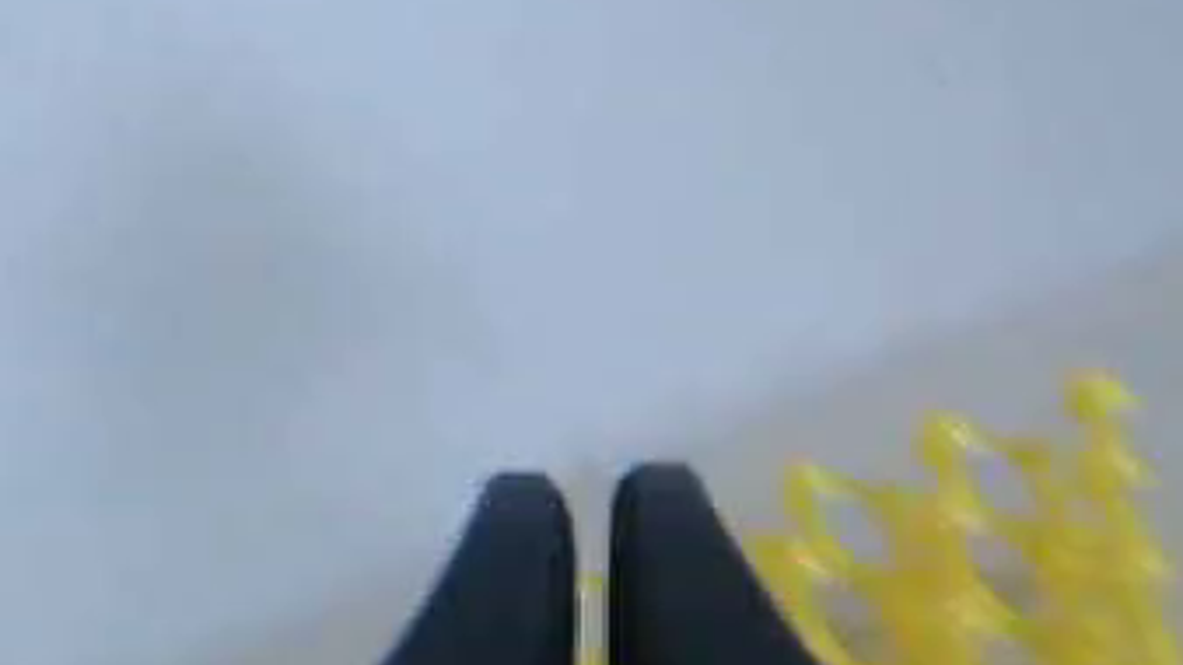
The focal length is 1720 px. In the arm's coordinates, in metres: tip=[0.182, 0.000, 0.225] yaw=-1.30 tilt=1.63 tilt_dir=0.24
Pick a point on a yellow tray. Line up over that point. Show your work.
Yellow tray: at (1044, 624)
Where the gripper would land: below the image
Offset right in the image: about 0.023 m
Offset up in the image: about 0.324 m
Image right, in the arm's axes = (cos(yaw), sin(yaw)) = (cos(-1.30), sin(-1.30)) = (0.267, -0.964)
Image up, in the arm's axes = (-sin(yaw), cos(yaw)) = (0.964, 0.267)
Move = offset right * image right + offset up * image up = 0.023 * (0.267, -0.964) + 0.324 * (0.964, 0.267) = (0.318, 0.064) m
New position = tip + move = (0.182, 0.000) + (0.318, 0.064) = (0.500, 0.064) m
Distance to move = sqrt(0.318^2 + 0.064^2) = 0.324 m
Lined up before moving (within 0.02 m)? 0.324 >= 0.02, so no
